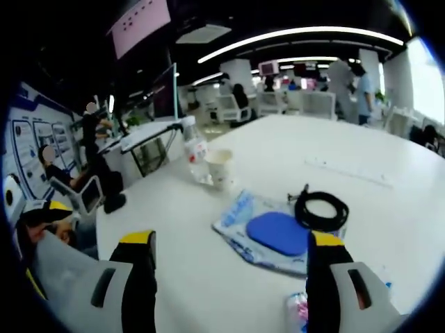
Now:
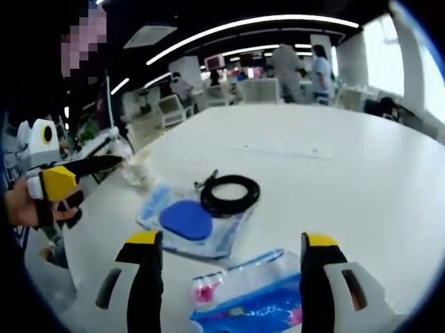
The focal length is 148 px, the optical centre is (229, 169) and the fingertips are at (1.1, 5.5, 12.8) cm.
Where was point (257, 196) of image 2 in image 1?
[346, 217]
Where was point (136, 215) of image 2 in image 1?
[214, 220]
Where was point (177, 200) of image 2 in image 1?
[267, 211]
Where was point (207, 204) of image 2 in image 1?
[300, 219]
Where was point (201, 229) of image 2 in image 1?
[298, 245]
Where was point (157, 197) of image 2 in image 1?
[241, 204]
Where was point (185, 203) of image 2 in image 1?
[276, 215]
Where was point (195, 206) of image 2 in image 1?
[288, 219]
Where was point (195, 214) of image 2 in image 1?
[289, 228]
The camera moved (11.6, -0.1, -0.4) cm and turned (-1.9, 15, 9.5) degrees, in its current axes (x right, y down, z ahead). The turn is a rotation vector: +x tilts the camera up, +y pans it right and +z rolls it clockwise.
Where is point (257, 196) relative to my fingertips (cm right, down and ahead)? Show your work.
Same point in image 1: (346, 217)
Lens distortion: too large to triangulate
Depth ≈ 25.0 cm
Right of the camera ≈ 4.9 cm
Down from the camera ≈ 4.6 cm
Offset = (right, down, depth) - fingertips = (4.9, 4.6, 25.0) - (1.1, 5.5, 12.8) = (3.8, -0.9, 12.2) cm
Is that point where the fingertips would close? no
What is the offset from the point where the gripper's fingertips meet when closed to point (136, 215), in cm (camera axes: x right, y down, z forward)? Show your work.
Same point in image 1: (214, 220)
Lens distortion: too large to triangulate
Depth ≈ 27.3 cm
Right of the camera ≈ -20.9 cm
Down from the camera ≈ 10.3 cm
Offset = (right, down, depth) - fingertips = (-20.9, 10.3, 27.3) - (1.1, 5.5, 12.8) = (-22.0, 4.8, 14.5) cm
Is that point where the fingertips would close? no
